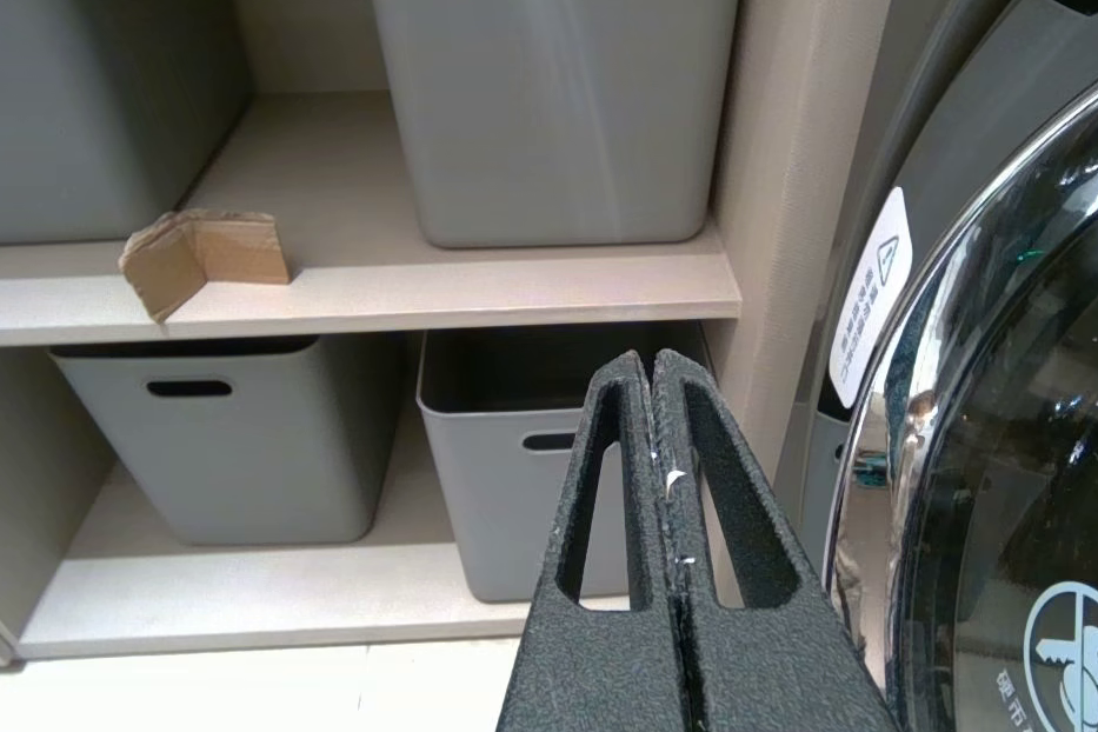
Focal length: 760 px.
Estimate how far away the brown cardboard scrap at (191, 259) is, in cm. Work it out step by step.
Physical span: about 10.3 cm
Edges: (127, 279), (277, 233)
Apparent span = sqrt((277 - 127)^2 + (279 - 233)^2) = 157 px
Distance = focal length * physical span / apparent span = 760 * 10.3 / 157 = 49.9 cm
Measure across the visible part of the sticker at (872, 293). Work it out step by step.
Physical span: about 8.1 cm
Edges: (835, 387), (905, 213)
Apparent span = sqrt((905 - 835)^2 + (387 - 213)^2) = 188 px
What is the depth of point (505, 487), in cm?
67.4
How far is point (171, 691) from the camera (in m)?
0.774
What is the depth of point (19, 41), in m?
0.495
